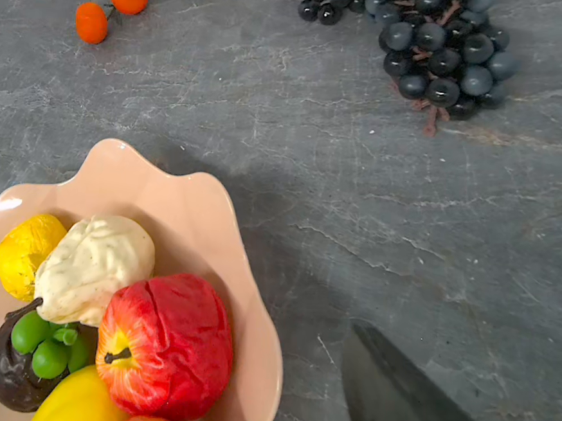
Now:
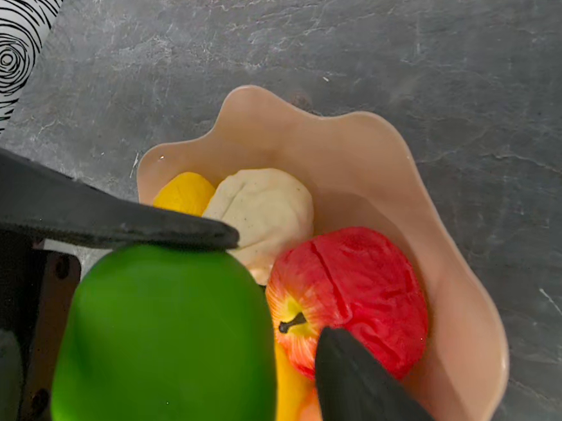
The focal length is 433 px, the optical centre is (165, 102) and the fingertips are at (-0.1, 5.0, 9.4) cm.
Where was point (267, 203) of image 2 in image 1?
[113, 246]
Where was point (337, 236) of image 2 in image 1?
[169, 279]
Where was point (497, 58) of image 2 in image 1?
[307, 150]
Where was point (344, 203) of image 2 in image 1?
[179, 252]
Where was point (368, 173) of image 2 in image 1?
[202, 228]
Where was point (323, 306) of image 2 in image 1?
[146, 336]
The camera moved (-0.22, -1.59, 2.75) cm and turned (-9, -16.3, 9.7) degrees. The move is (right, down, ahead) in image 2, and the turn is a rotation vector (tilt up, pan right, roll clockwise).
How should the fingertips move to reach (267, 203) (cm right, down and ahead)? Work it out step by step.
Same point in image 1: (113, 246)
Lens distortion: small, but non-square pixels can throw off triangulation
Depth by eye ≈ 24.8 cm
Right of the camera ≈ 5.9 cm
Down from the camera ≈ 5.4 cm
Offset = (right, down, depth) - fingertips = (5.9, 5.4, 24.8) - (-0.1, 5.0, 9.4) = (6.0, 0.4, 15.4) cm
Is that point where the fingertips would close? no
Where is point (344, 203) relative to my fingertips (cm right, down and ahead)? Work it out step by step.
Same point in image 1: (179, 252)
Lens distortion: small, but non-square pixels can throw off triangulation
Depth by eye ≈ 26.8 cm
Right of the camera ≈ 11.1 cm
Down from the camera ≈ 5.8 cm
Offset = (right, down, depth) - fingertips = (11.1, 5.8, 26.8) - (-0.1, 5.0, 9.4) = (11.2, 0.8, 17.4) cm
Is that point where the fingertips would close? no
